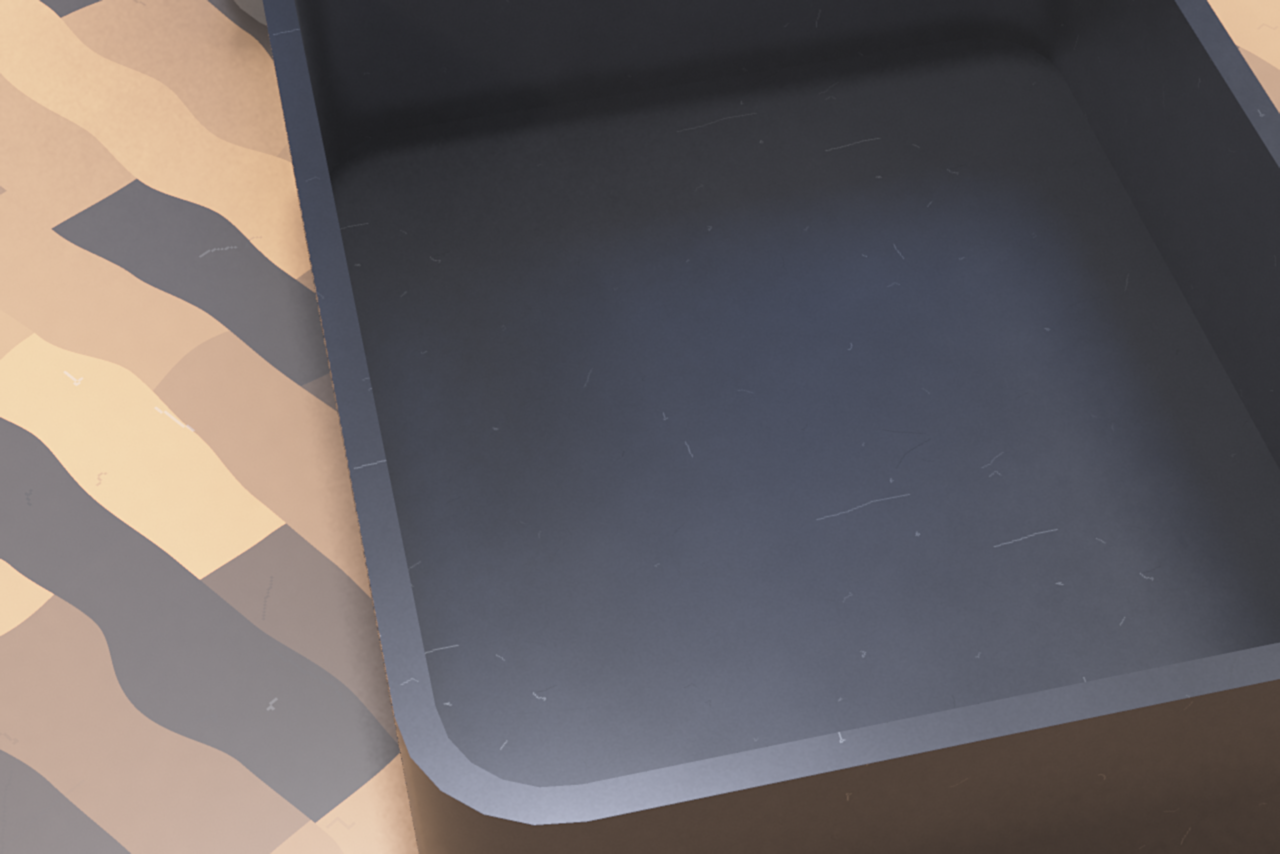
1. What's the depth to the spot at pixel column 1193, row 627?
Close to 510 millimeters.
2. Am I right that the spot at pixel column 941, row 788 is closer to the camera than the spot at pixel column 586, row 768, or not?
yes
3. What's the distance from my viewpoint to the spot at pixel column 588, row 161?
It's about 619 millimeters away.
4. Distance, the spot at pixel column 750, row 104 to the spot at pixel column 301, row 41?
~144 millimeters
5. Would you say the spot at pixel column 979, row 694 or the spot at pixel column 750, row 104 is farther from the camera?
My answer is the spot at pixel column 750, row 104.
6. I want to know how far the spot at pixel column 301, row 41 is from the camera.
Estimated at 547 millimeters.
